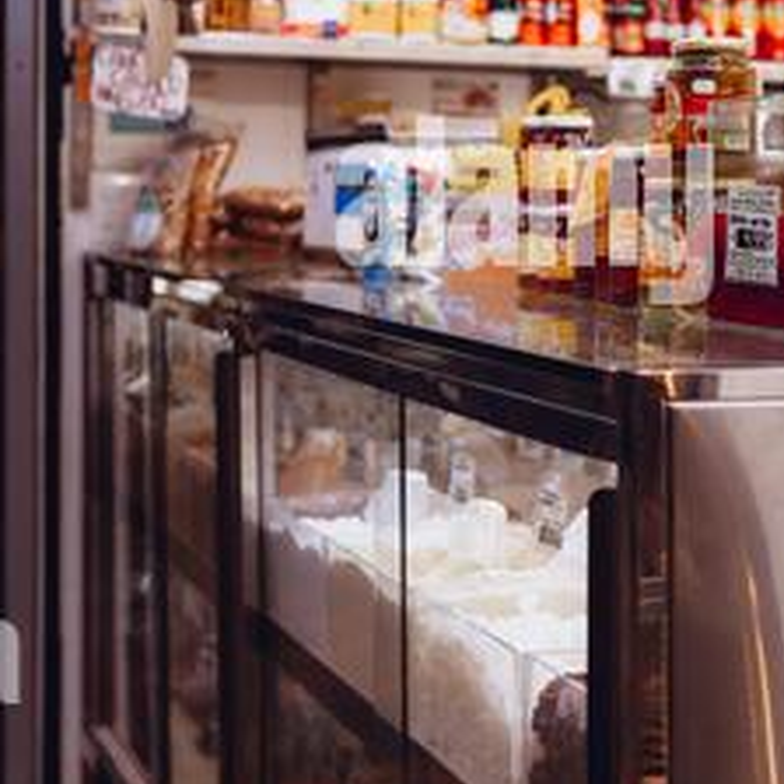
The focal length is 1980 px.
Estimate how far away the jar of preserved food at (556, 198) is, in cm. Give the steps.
Endpoints: (558, 112), (550, 285)
Physical size ~ 19.3 cm
Size in the image = sqrt((558 - 550)**2 + (285 - 112)**2) = 173 px
Depth = focal length * physical size / size in the image = 1980 * 19.3 / 173 = 220.9 cm
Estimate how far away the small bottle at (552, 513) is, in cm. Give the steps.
Endpoints: (554, 470), (550, 547)
Physical size ~ 7.1 cm
Size in the image = sqrt((554 - 550)**2 + (547 - 470)**2) = 77 px
Depth = focal length * physical size / size in the image = 1980 * 7.1 / 77 = 182.6 cm
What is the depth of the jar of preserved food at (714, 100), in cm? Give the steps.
Endpoints: (716, 39), (716, 179)
Physical size ~ 14.2 cm
Size in the image = 179 - 39 = 140 px
Depth = focal length * physical size / size in the image = 1980 * 14.2 / 140 = 200.8 cm
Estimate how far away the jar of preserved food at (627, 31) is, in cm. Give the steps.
Endpoints: (629, 0), (629, 57)
Physical size ~ 12.4 cm
Size in the image = 57 - 0 = 57 px
Depth = focal length * physical size / size in the image = 1980 * 12.4 / 57 = 430.7 cm
